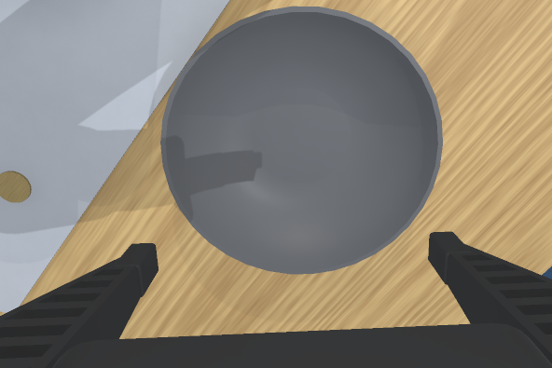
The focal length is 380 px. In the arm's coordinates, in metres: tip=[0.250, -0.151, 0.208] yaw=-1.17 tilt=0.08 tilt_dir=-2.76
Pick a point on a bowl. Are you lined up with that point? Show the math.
Bowl: pixel (301, 140)
Spot straight below the gripper: (290, 132)
Error right in the image ≈ 0.007 m
Error up in the image ≈ -0.006 m
Image right, in the arm's axes = (cos(yaw), sin(yaw)) = (cos(-1.17), sin(-1.17)) = (0.390, -0.921)
Image up, in the arm's axes = (-sin(yaw), cos(yaw)) = (0.921, 0.390)
Move = error right × image right + error up × image up = 0.007 × (0.390, -0.921) + (-0.006) × (0.921, 0.390) = (-0.003, -0.009) m
Goal = tip + move = (0.250, -0.151) + (-0.003, -0.009) = (0.247, -0.160) m
Distance to move = √((-0.003)² + (-0.009)²) = 0.009 m
Lined up (within 0.02 m)? 0.009 < 0.02, so yes
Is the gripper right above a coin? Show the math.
Coin: pixel (14, 186)
Spot straight below the gripper: (290, 132)
Error right in the image ≈ -0.200 m
Error up in the image ≈ -0.035 m
Image right, in the arm's axes = (cos(yaw), sin(yaw)) = (cos(-1.17), sin(-1.17)) = (0.390, -0.921)
Image up, in the arm's axes = (-sin(yaw), cos(yaw)) = (0.921, 0.390)
Move = error right × image right + error up × image up = -0.200 × (0.390, -0.921) + (-0.035) × (0.921, 0.390) = (-0.110, 0.171) m
Goal = tip + move = (0.250, -0.151) + (-0.110, 0.171) = (0.140, 0.020) m
Distance to move = √((-0.110)² + 0.171²) = 0.203 m
Lined up (within 0.02 m)? 0.203 ≥ 0.02, so no
